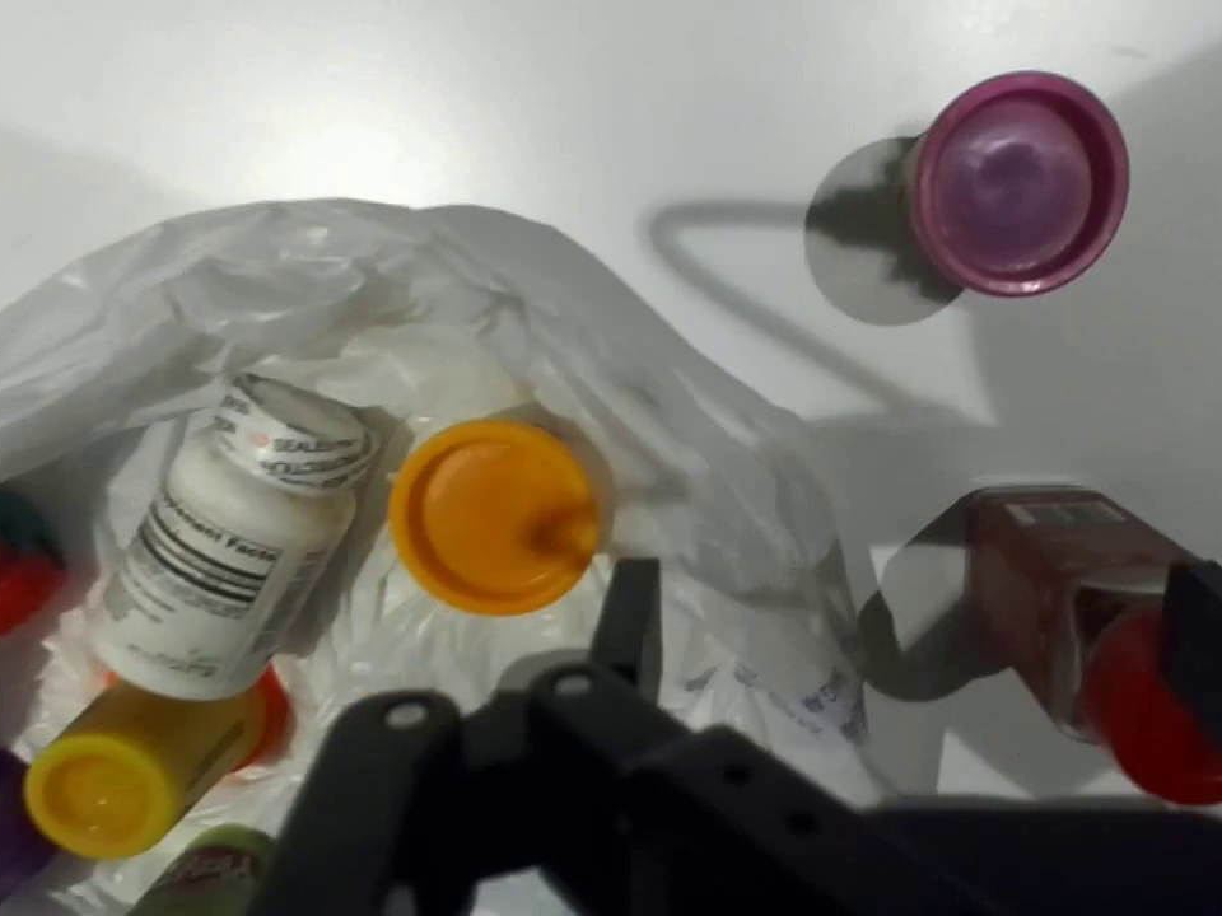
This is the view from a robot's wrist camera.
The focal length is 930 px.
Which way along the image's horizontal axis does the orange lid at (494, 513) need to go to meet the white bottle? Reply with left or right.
Left
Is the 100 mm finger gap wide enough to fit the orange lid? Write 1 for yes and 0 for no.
1
